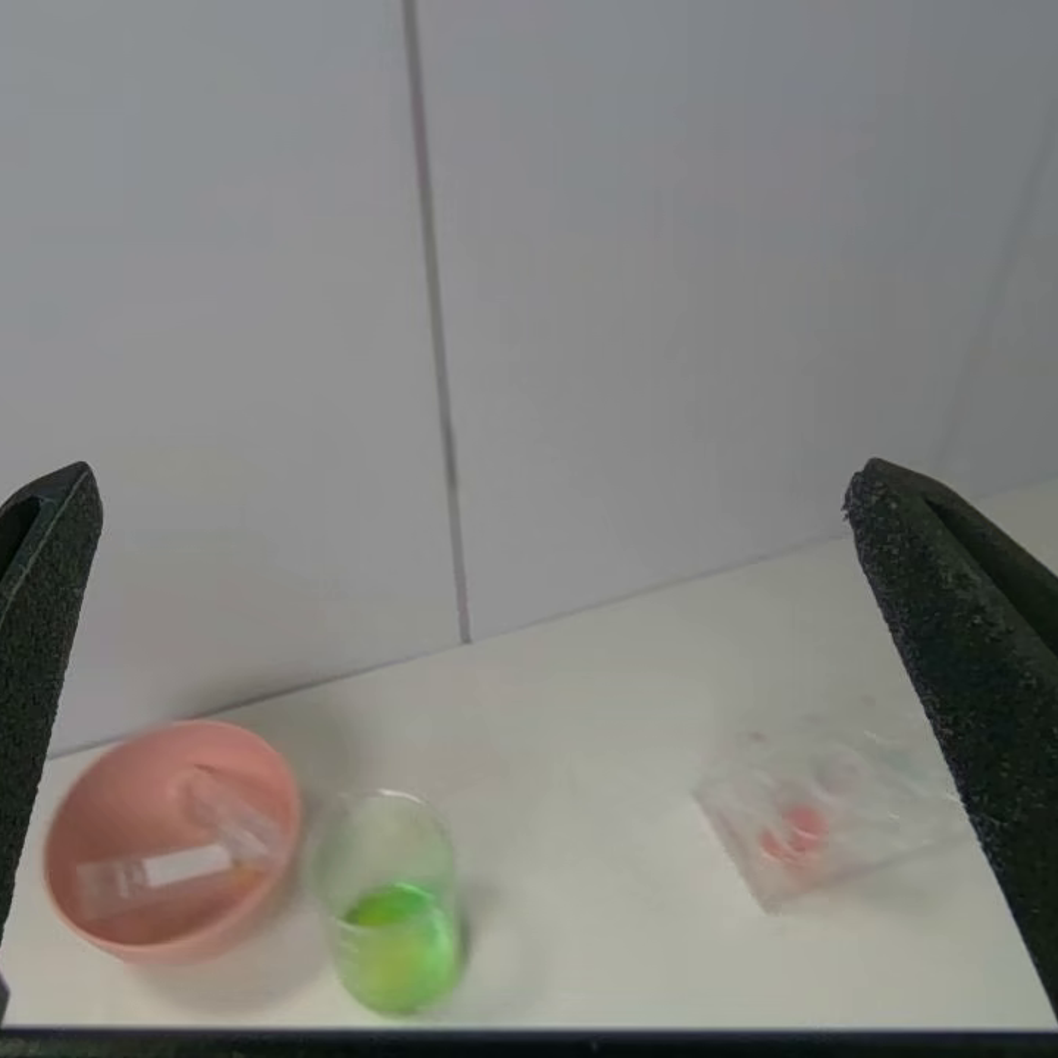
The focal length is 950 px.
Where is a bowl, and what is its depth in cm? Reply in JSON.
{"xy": [96, 814], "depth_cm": 58.3}
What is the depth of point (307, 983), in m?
0.553
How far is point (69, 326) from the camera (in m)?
0.486
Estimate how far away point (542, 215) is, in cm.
52.1
